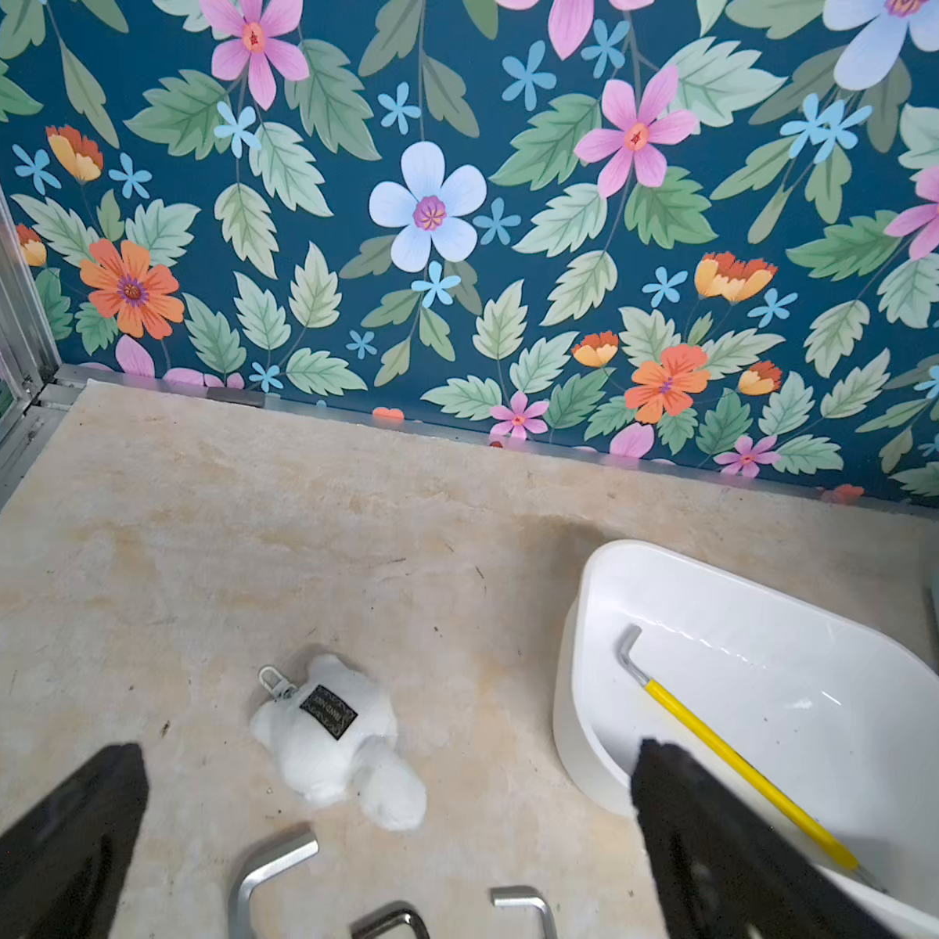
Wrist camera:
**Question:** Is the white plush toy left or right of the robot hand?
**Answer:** Left.

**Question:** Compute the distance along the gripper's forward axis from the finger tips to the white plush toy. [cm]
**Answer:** Approx. 12.7 cm.

